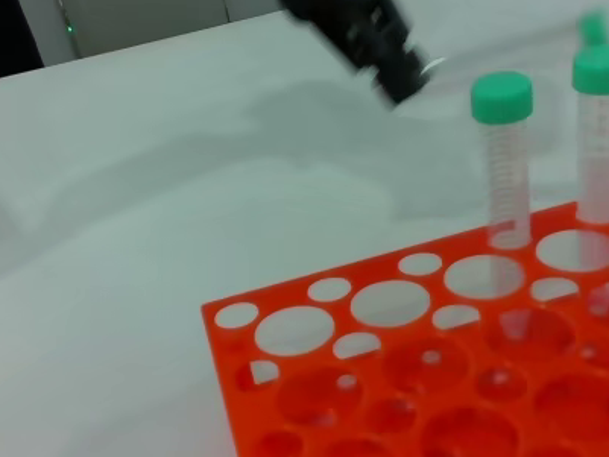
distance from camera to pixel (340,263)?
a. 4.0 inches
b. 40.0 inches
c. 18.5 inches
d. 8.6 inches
c.

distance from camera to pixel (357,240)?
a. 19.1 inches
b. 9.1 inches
a.

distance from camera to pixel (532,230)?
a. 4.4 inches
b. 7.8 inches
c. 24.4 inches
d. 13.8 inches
d.

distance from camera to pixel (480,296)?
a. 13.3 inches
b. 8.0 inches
a.

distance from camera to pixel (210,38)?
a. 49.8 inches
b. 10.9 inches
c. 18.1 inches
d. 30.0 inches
d.

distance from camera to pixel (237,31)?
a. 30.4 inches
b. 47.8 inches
a.

